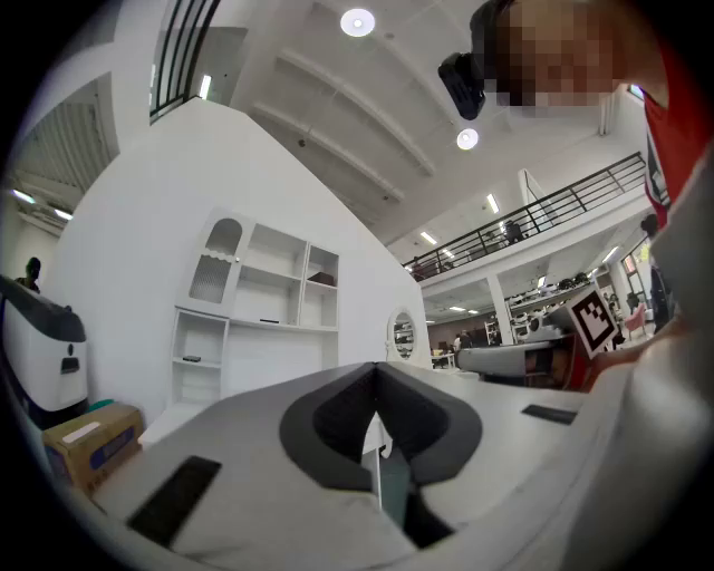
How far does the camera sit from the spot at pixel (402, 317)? 79.1 in.
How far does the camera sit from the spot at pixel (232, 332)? 34.6 in.
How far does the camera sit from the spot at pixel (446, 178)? 159.8 in.
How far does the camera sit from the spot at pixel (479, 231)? 148.3 in.
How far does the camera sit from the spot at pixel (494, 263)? 124.2 in.
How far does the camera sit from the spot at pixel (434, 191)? 171.2 in.
